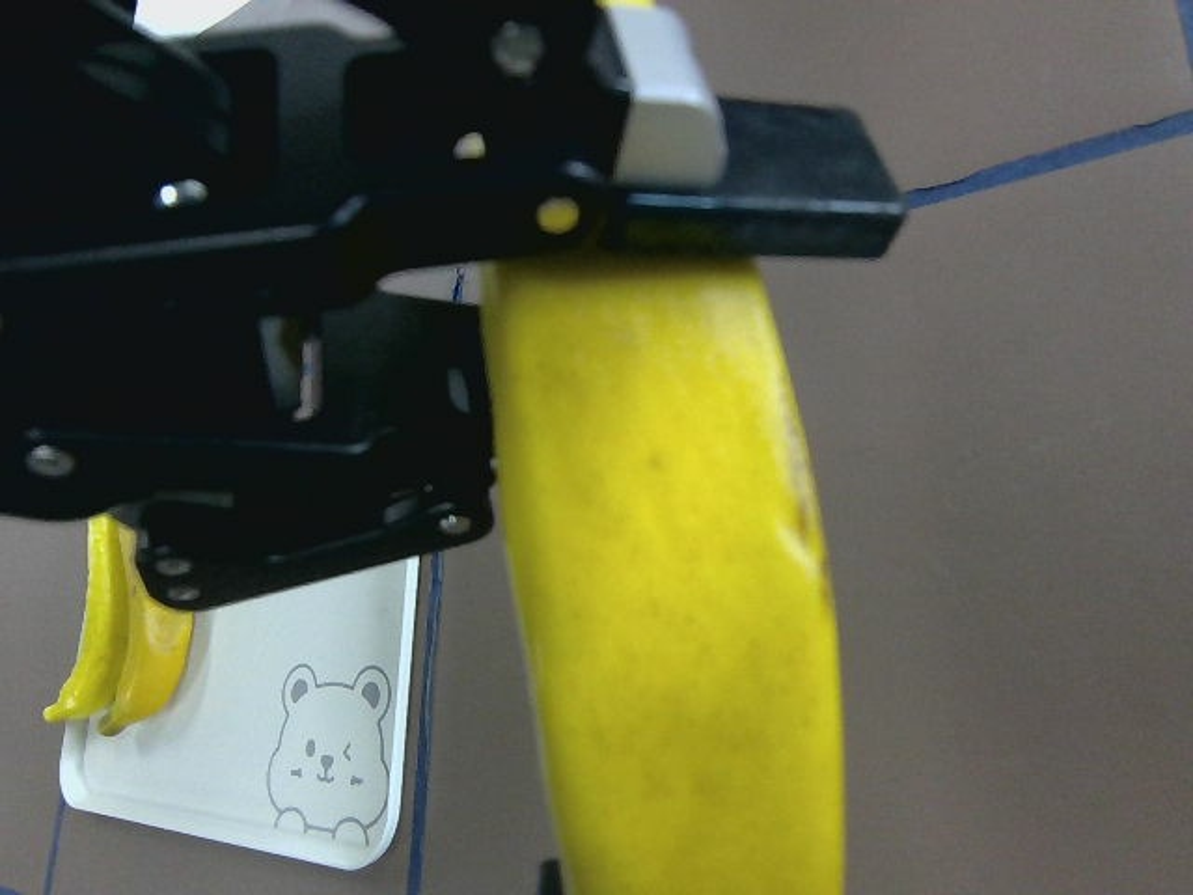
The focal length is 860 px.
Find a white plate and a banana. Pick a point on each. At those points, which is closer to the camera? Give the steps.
White plate: at (274, 750), depth: about 55.1 cm
Banana: at (664, 541), depth: about 11.0 cm
Compare the depths: 11.0 < 55.1
Closer: banana
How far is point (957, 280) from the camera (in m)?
0.370
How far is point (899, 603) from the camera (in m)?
0.354
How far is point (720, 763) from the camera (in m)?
0.107
